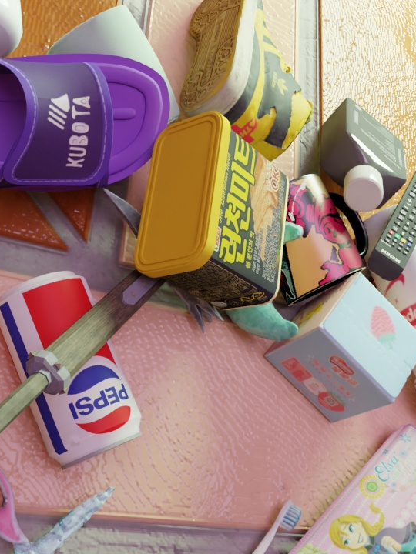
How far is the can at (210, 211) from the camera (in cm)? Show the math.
Edge pixels: (215, 111), (215, 306)
Actual size ≈ 15.8 cm
Size in the image = 306 − 111 = 195 px
Focal length ≈ 710 px
Distance from the camera = focal length × actual size / size in the image = 710 × 15.8 / 195 = 57.5 cm
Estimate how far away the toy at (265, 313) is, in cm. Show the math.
Edge pixels: (302, 227), (236, 325)
Actual size ≈ 10.5 cm
Size in the image = √((302 − 236)² + (325 − 227)²) = 118 px
Distance from the camera = focal length × actual size / size in the image = 710 × 10.5 / 118 = 63.2 cm
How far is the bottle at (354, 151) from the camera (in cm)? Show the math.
Edge pixels: (321, 126), (397, 191)
Actual size ≈ 10.1 cm
Size in the image = √((397 − 321)² + (191 − 126)²) = 100 px
Distance from the camera = focal length × actual size / size in the image = 710 × 10.1 / 100 = 71.7 cm
